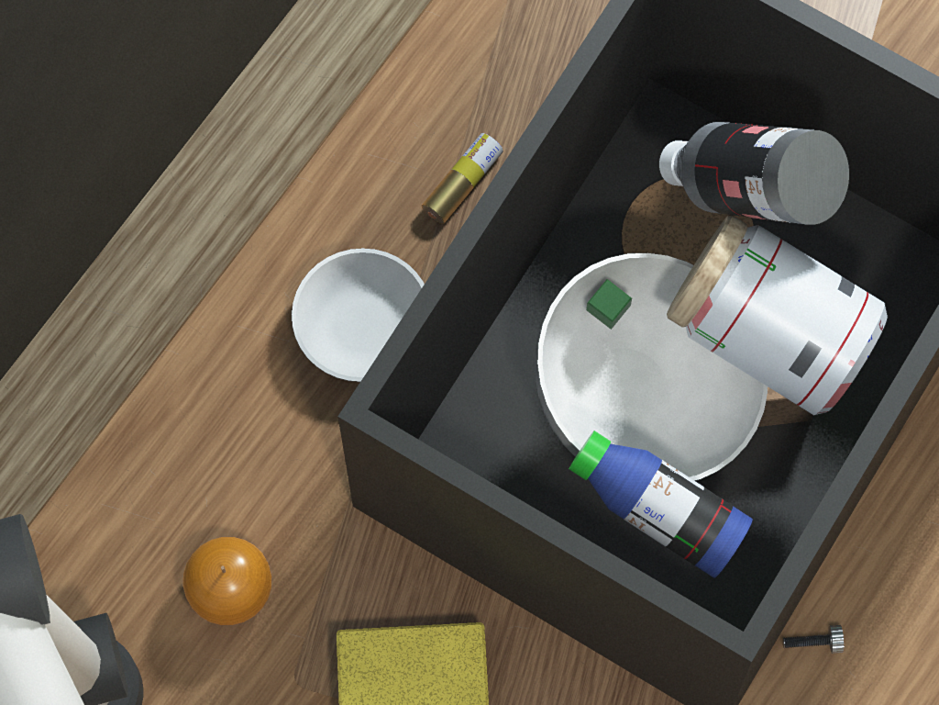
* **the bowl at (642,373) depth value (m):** 2.0
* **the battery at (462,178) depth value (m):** 2.1
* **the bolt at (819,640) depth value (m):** 2.0
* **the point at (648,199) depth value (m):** 2.1
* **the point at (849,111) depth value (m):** 2.0
